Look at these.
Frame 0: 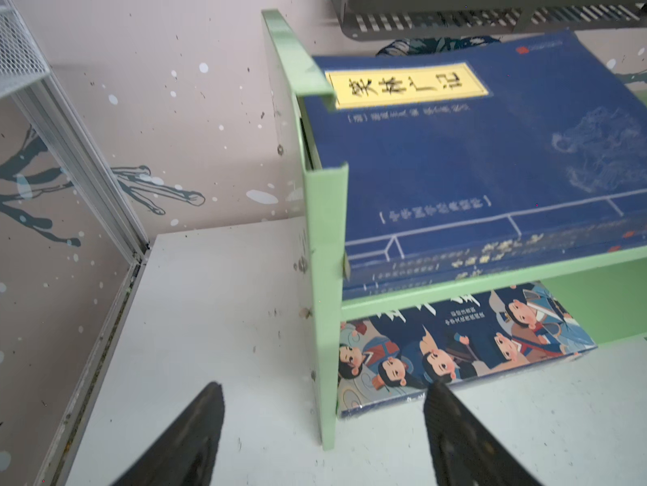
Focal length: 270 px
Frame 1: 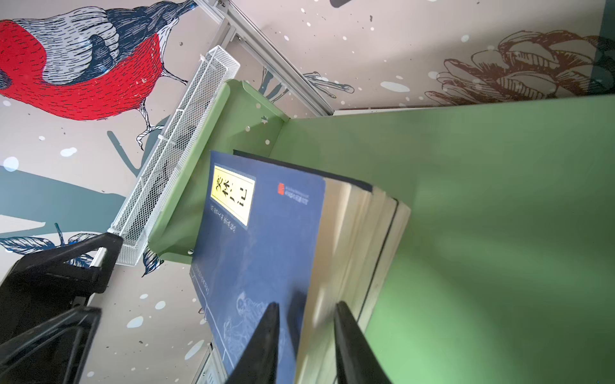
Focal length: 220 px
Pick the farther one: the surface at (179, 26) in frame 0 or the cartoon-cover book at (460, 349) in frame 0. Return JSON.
{"estimate": "surface at (179, 26) in frame 0"}
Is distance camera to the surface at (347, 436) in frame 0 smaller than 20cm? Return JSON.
{"estimate": false}
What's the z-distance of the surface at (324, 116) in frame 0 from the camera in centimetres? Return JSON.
{"estimate_cm": 13.7}
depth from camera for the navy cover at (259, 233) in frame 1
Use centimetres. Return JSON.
{"estimate_cm": 12.7}
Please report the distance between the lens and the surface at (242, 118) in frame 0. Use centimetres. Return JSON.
{"estimate_cm": 46.9}
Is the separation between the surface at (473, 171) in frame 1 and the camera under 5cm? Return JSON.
{"estimate": false}
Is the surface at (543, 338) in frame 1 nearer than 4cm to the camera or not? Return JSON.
{"estimate": false}
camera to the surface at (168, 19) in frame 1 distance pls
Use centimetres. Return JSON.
{"estimate_cm": 46.0}
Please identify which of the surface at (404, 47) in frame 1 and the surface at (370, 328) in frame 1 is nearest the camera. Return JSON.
{"estimate": "surface at (370, 328) in frame 1"}
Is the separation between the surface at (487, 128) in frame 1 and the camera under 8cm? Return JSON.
{"estimate": false}
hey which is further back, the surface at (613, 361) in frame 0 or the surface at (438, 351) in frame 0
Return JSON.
{"estimate": "surface at (613, 361) in frame 0"}
